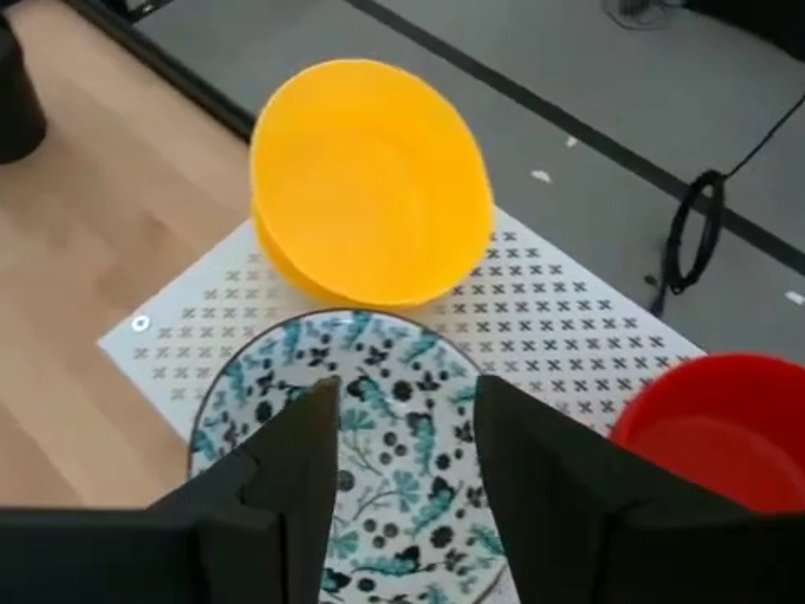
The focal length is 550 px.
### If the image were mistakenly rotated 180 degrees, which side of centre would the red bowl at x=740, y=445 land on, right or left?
Left.

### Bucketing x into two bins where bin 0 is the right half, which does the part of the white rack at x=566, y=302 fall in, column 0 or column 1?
Column 0.

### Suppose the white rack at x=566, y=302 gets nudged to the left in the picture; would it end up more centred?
Yes.

